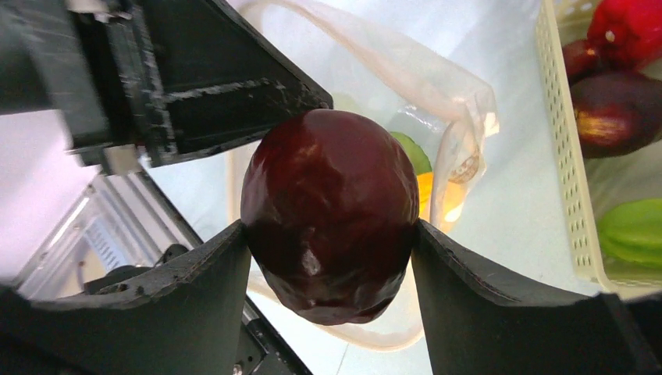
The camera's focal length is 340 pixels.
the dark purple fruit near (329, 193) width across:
6.6 cm
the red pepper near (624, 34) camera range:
29.4 cm
